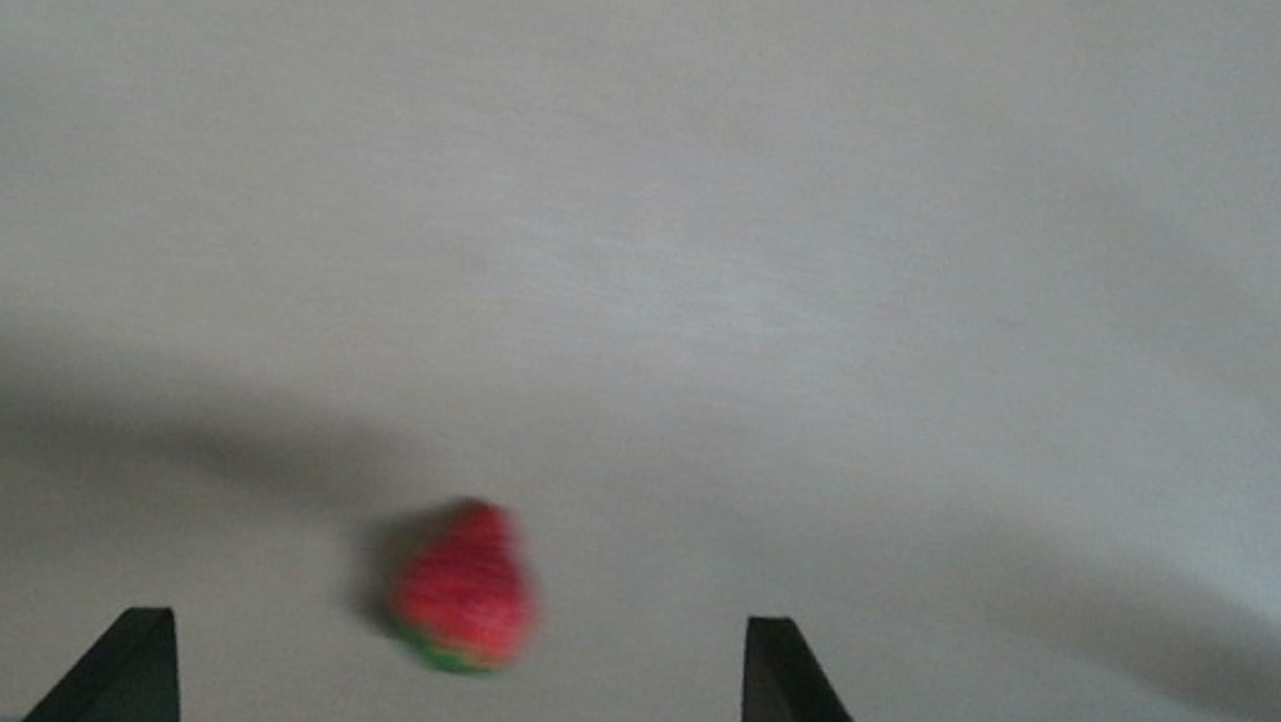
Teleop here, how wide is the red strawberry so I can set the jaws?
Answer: Around 3.2 cm across.
